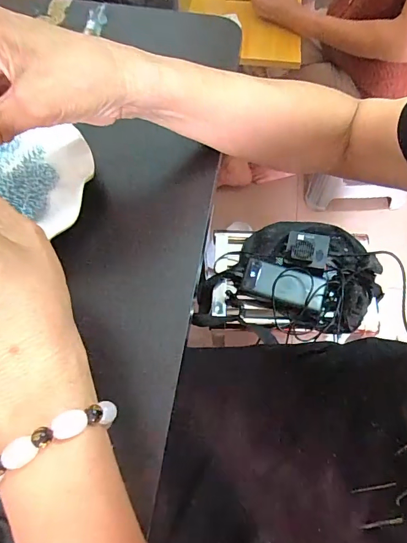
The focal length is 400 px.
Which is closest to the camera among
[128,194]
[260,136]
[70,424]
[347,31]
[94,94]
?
[70,424]

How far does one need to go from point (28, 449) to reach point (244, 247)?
64.4 centimetres

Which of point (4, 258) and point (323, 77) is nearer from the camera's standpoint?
point (4, 258)

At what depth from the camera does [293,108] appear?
32.1 centimetres

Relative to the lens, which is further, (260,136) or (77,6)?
(77,6)

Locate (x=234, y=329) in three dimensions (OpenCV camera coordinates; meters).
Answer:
(0.060, 0.103, 0.720)

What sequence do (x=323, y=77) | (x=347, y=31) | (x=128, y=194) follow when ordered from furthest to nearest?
(x=323, y=77) → (x=347, y=31) → (x=128, y=194)

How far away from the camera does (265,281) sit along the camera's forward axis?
71.4 cm

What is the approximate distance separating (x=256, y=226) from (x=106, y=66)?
3.062 feet

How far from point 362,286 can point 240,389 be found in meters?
0.343

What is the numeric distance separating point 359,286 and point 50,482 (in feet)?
2.076

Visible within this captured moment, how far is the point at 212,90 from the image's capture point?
28.2 cm

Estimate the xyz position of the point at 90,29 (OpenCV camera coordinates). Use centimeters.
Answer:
(-11.1, -24.3, 41.5)

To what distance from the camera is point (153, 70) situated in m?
0.255

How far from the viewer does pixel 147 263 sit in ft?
1.305

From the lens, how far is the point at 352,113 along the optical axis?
1.102ft

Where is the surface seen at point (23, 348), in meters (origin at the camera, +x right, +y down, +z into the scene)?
(-0.077, 0.033, 0.182)

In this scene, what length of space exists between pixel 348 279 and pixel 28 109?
59.8 cm

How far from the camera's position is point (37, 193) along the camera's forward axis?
1.046ft

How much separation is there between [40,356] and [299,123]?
0.867ft

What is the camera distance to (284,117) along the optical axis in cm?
32.1

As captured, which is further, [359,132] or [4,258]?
[359,132]

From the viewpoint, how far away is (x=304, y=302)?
69.9 cm
